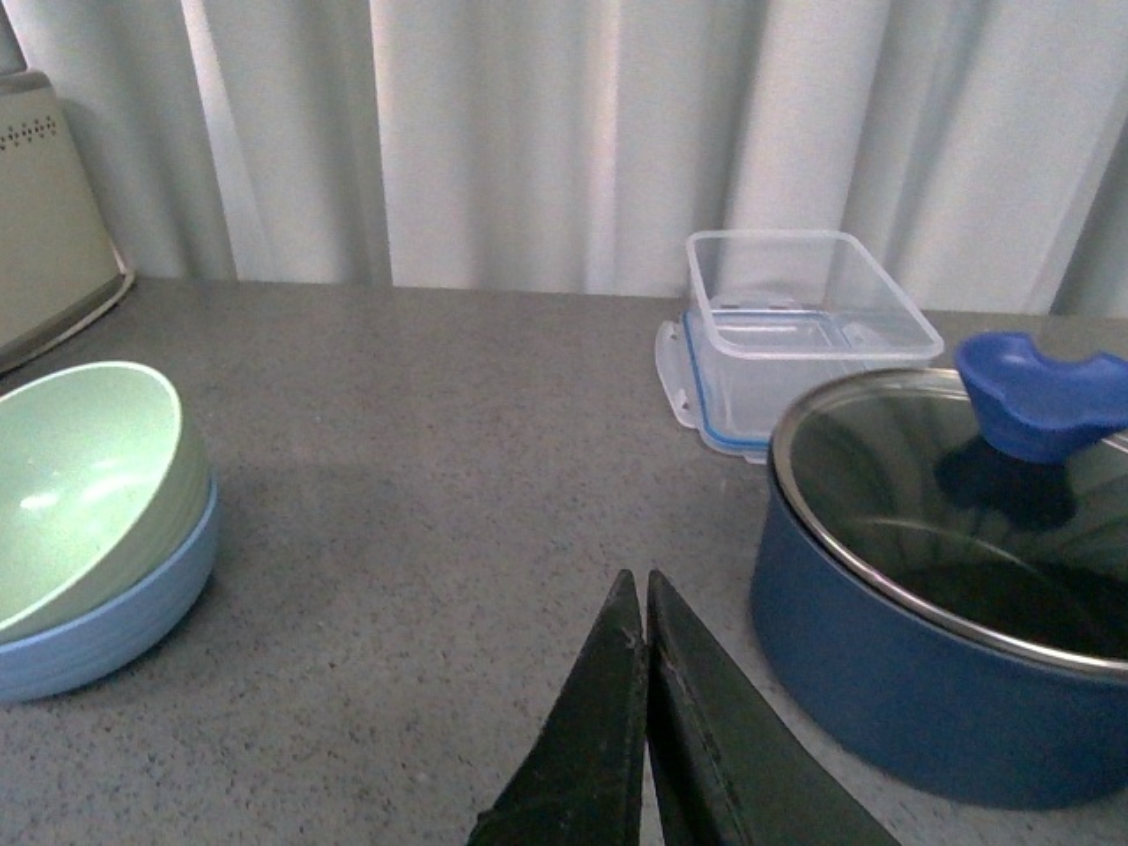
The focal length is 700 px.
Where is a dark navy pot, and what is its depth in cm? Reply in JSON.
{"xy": [984, 705], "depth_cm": 21.5}
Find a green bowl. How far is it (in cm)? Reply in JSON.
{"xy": [103, 459], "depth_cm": 33.1}
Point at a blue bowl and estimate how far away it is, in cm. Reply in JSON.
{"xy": [67, 656], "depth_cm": 24.5}
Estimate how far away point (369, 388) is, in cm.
49.7
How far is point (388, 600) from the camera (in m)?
0.327
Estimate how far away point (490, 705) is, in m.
0.280
